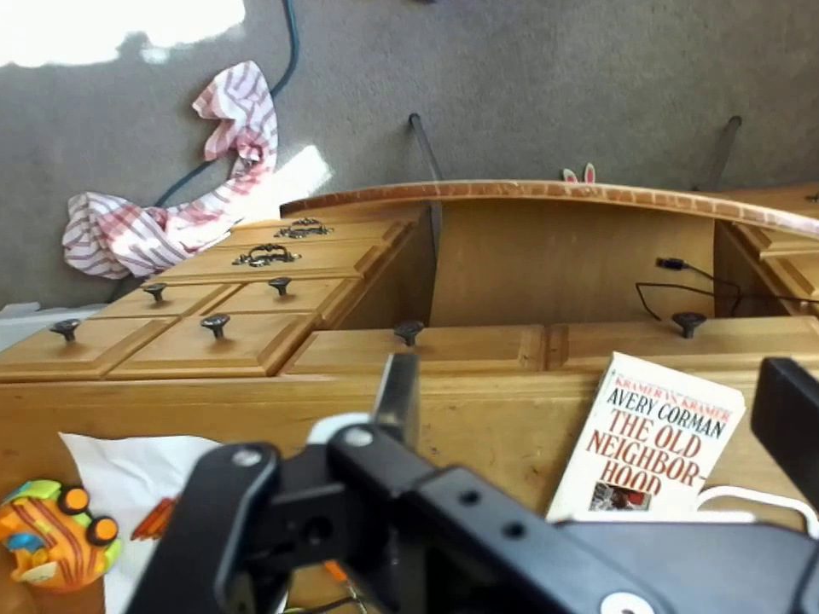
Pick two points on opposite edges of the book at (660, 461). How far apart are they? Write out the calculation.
Physical size ≈ 10.7 cm
Opposite edges: (581, 430), (705, 480)
Size in pixels = √((705 - 581)² + (480 - 430)²) = 134 px
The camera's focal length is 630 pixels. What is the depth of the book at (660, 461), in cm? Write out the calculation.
Distance = focal length · physical size / size in pixels = 630 · 10.7 / 134 = 50.3 cm
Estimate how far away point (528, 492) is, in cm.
56.4
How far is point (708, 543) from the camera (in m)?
0.090
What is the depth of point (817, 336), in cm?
55.9
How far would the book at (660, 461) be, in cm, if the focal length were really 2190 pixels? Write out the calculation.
Distance = focal length · physical size / size in pixels = 2190 · 10.7 / 134 = 174.9 cm
